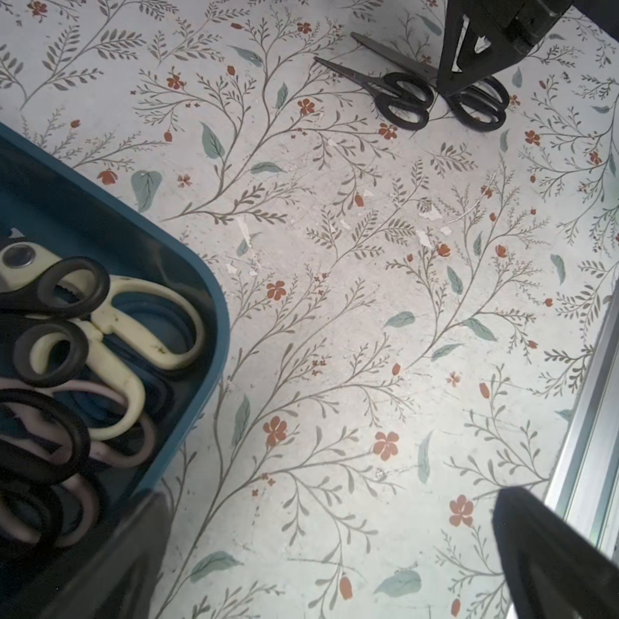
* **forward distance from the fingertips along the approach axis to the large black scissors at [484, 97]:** 332 mm
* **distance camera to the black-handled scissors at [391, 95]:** 325 mm
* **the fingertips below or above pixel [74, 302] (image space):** below
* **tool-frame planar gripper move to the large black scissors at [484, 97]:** 156 mm right and 107 mm up
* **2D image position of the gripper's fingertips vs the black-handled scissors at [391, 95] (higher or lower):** lower
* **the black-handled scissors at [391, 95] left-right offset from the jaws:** 60 mm right
